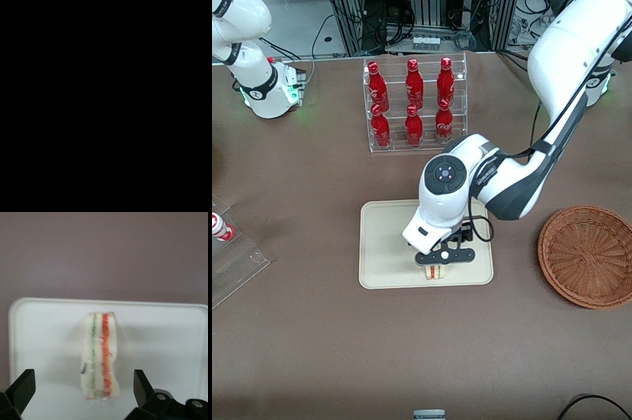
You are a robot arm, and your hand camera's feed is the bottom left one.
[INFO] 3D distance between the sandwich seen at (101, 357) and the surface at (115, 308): 9.2 cm
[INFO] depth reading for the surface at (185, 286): 32.1 cm
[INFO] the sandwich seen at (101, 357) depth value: 29.7 cm
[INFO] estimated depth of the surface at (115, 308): 31.6 cm
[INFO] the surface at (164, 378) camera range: 33.2 cm
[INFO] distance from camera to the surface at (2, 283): 30.2 cm
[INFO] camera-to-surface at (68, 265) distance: 30.6 cm
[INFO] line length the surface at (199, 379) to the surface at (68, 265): 33.7 cm
